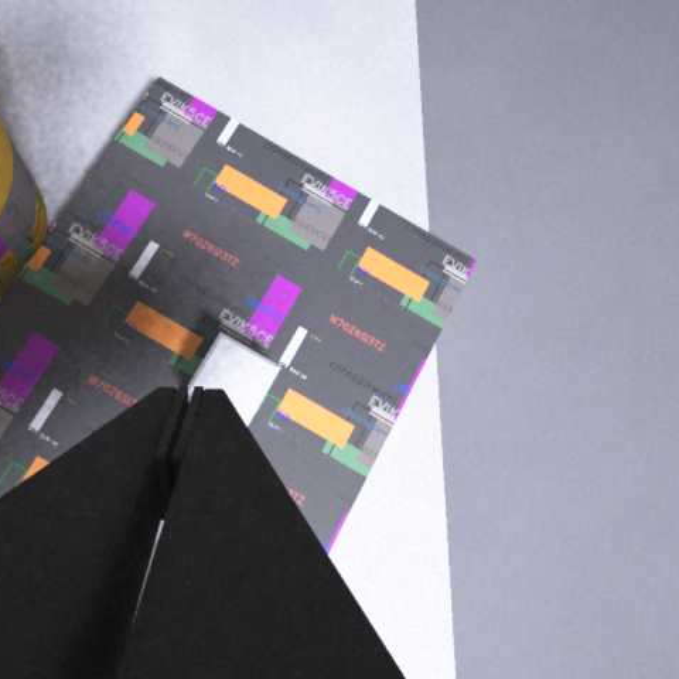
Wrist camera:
(1) Is the target, the book at (152,313), left or right of where the fingers are?
Solution: left
(2) Is the closest approach of the TCP's axis to the surface at (418,183) within 1 inch? (yes/no)
Solution: no
(3) how far is the hand from the cube at (236,375) at the finger tips
Solution: 3.5 inches
